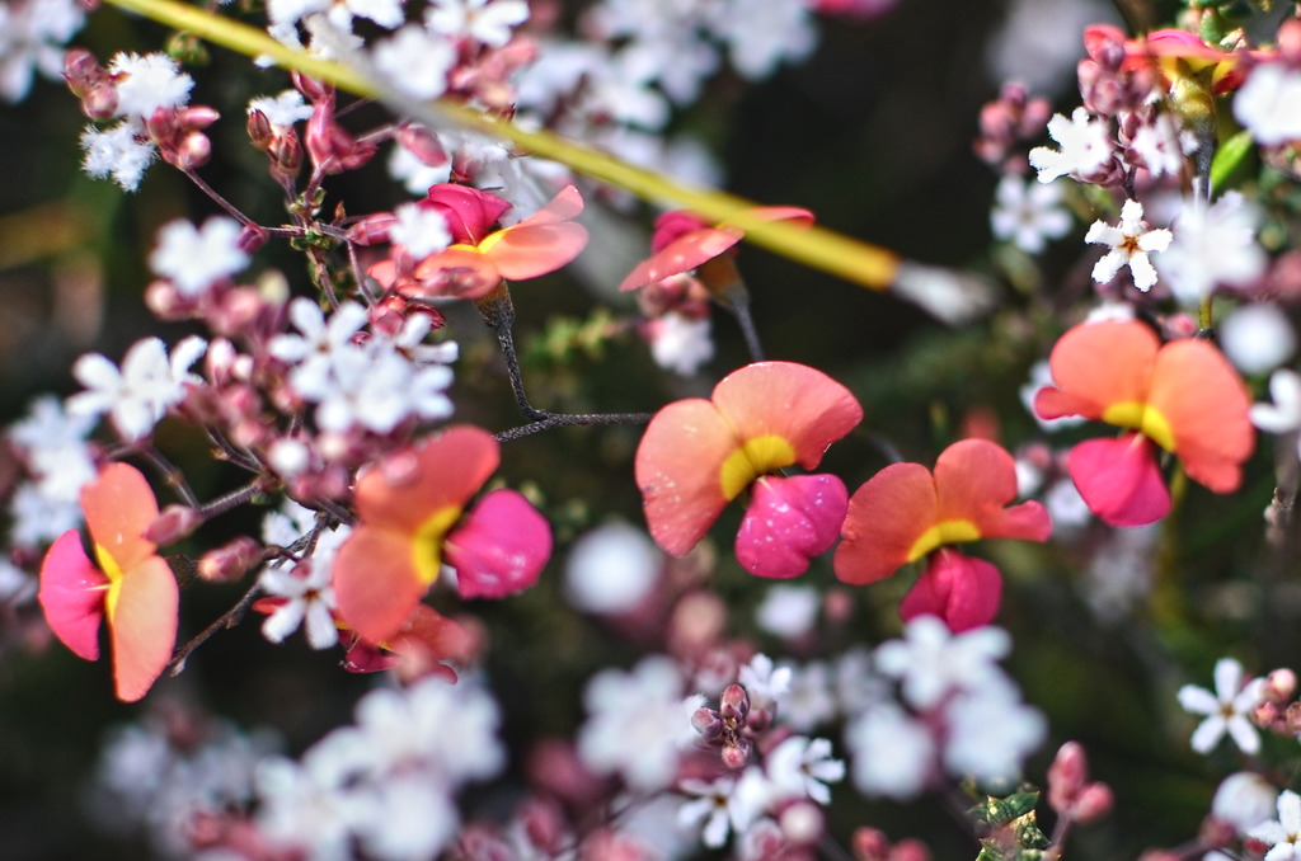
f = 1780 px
Input: Estimate depth: the magenta petal at x=73, y=594. [centimeters] Roughly is fine.
Output: 11 cm
Input: Estimate depth: the white flower at x=136, y=384. [centimeters] Roughly is fine.
Output: 11 cm
Input: Estimate depth: the orange petal at x=684, y=473. [centimeters] Roughly is fine.
Output: 11 cm
Input: Estimate depth: the pink and orange flower pair at x=113, y=583. [centimeters] Roughly is fine.
Output: 12 cm
Input: Estimate depth: the point at x=1206, y=405. [centimeters] Roughly is fine.
Output: 11 cm
Input: Estimate depth: the point at x=731, y=446. [centimeters] Roughly is fine.
Output: 11 cm
